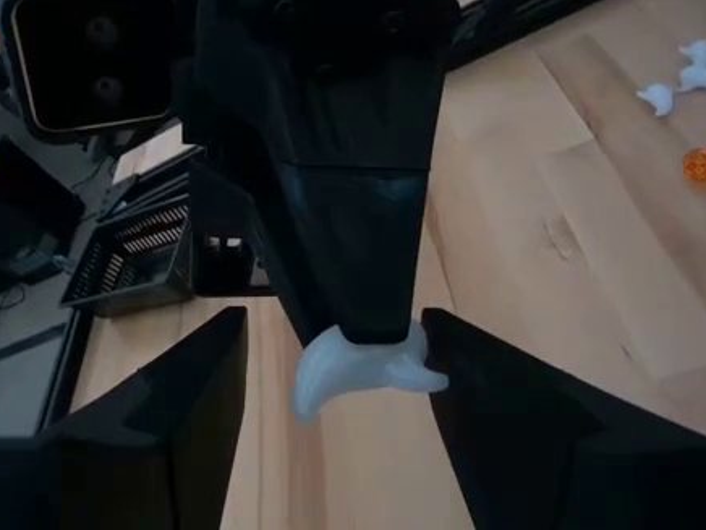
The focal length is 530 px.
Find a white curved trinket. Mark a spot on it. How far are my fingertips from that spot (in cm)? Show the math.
Where the fingertips would meet: pixel (347, 334), depth ≈ 11.0 cm
White curved trinket: pixel (368, 376), depth ≈ 9.2 cm
Forward = object depth − fingertip depth = 9.2 − 11.0 = -1.8 cm
Right of the fingertips ≈ 0.2 cm
Down from the fingertips ≈ 0.5 cm
Distance = √(forward² + right² + down²) = √((-1.8)² + 0.2² + 0.5²) = 1.9 cm
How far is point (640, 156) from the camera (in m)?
0.37
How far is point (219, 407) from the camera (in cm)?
7.8
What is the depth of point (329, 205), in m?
0.10
